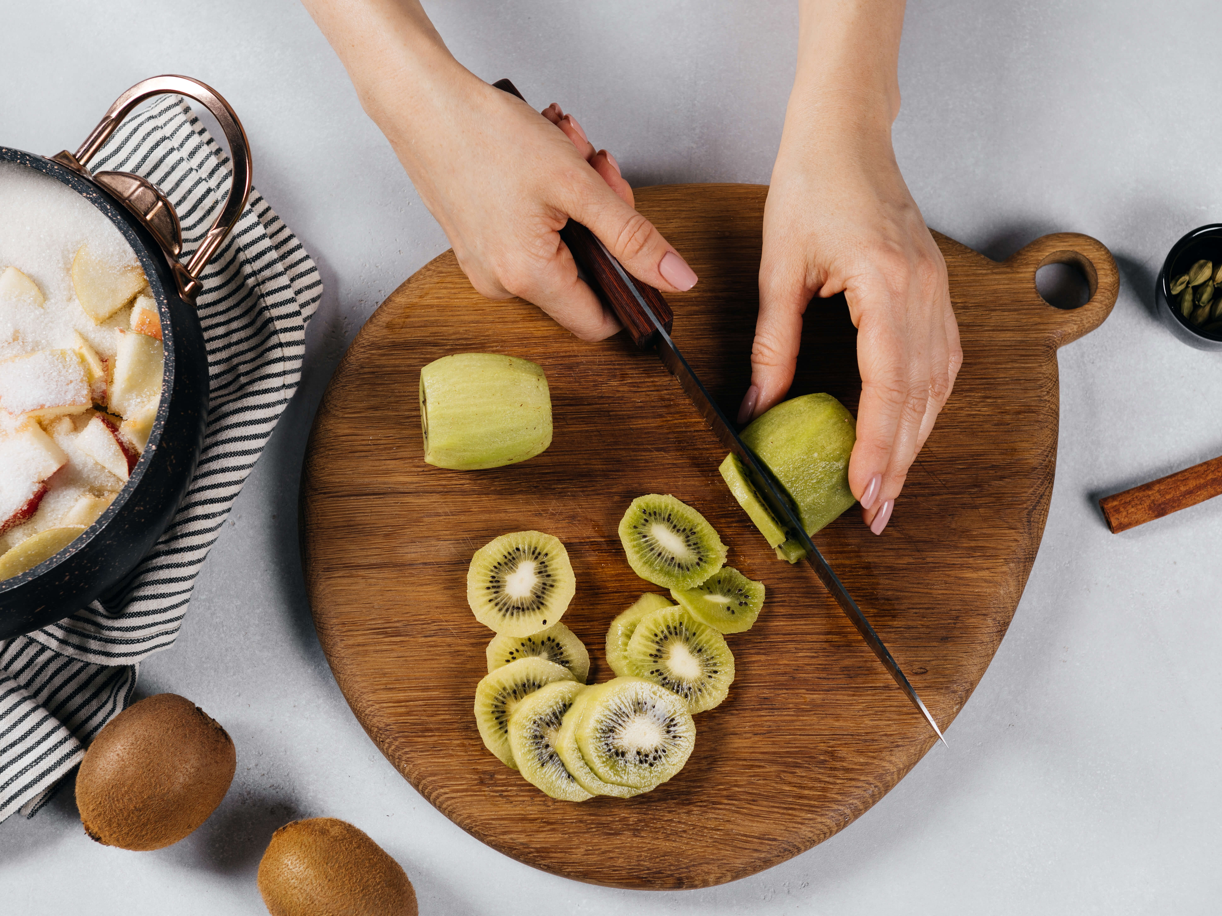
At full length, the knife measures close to 31.0 centimeters.
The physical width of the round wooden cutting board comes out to 28.5 centimeters.
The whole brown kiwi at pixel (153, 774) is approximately 5.1 centimeters in width.
